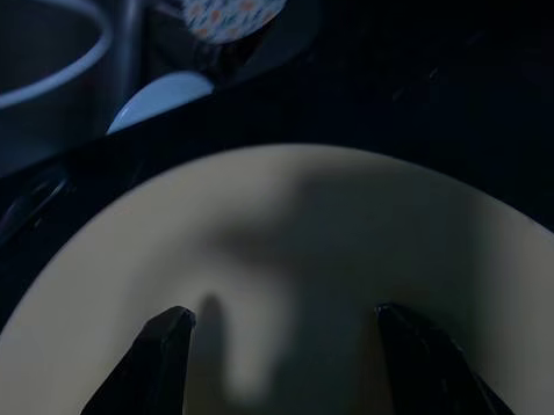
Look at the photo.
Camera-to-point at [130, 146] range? 21.7 cm
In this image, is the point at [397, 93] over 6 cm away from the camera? Yes
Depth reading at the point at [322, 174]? 12.4 cm
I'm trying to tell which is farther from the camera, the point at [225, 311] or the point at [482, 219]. The point at [225, 311]
